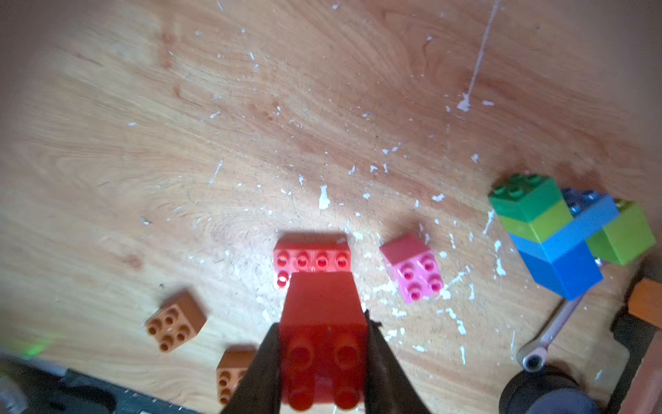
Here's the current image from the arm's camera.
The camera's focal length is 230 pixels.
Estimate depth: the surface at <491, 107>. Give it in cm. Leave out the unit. 19.6
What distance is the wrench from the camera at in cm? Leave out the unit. 22.2
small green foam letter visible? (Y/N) N
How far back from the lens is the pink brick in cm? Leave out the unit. 17.2
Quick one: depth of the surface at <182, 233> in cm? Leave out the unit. 20.0
